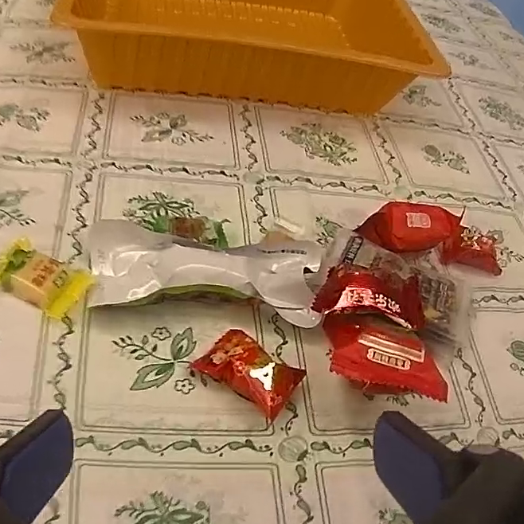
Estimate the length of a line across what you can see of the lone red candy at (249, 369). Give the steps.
Real size ≈ 2.2 cm
Edge pixels: (234, 392), (263, 349)
Size in the image = sqrt((263 - 234)^2 + (392 - 349)^2) = 52 px
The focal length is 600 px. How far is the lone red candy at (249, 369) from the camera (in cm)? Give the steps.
Distance = focal length * real size / size in the image = 600 * 2.2 / 52 = 25.4 cm
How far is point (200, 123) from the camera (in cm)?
39.1
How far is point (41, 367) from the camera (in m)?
0.25
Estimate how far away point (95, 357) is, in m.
0.26
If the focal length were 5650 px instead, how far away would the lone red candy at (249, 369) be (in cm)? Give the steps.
Distance = focal length * real size / size in the image = 5650 * 2.2 / 52 = 239.0 cm
